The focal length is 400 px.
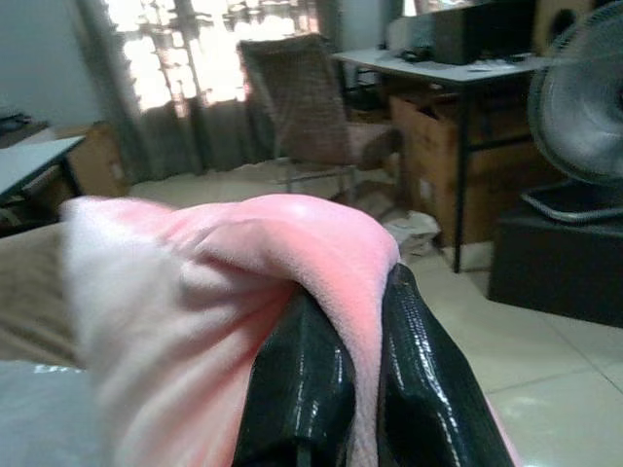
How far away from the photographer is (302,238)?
78 mm

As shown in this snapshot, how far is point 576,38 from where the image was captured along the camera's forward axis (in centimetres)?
98.3

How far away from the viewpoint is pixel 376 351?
0.07 meters

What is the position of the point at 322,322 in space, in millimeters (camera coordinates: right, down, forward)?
(1, 15, 67)

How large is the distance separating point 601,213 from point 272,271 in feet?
4.00

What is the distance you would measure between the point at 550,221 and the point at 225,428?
118.2 cm

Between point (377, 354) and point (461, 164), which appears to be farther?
point (461, 164)

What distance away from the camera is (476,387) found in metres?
0.06

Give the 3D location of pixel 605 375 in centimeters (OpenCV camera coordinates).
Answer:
(71.5, 35.1, 97.7)

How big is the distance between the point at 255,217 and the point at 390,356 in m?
0.05

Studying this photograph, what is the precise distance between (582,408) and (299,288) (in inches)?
44.07

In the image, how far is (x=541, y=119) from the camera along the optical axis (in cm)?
103.1

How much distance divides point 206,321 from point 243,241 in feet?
0.10

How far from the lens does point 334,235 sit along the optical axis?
0.08 metres

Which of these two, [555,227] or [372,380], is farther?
[555,227]

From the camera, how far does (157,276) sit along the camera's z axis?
5.38 inches

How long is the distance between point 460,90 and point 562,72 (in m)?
0.24

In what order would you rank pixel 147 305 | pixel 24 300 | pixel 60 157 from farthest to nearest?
pixel 60 157 > pixel 24 300 > pixel 147 305

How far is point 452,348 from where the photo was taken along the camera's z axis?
6.6 centimetres

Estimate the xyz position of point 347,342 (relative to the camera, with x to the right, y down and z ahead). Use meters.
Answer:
(0.005, 0.018, 0.065)

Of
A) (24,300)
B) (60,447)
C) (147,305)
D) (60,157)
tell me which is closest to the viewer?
(147,305)

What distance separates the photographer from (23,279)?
1.793 feet

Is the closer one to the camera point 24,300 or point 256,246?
point 256,246
